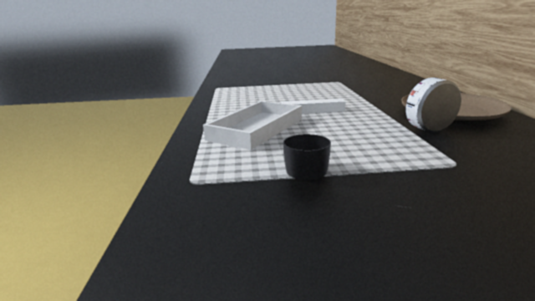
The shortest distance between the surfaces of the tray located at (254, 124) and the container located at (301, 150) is 0.079 m.
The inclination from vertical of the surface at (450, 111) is 0 degrees.
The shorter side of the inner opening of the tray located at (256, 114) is 0.082 m.
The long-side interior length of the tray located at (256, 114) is 0.163 m.
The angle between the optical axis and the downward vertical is 68 degrees.
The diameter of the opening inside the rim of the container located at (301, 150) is 0.058 m.
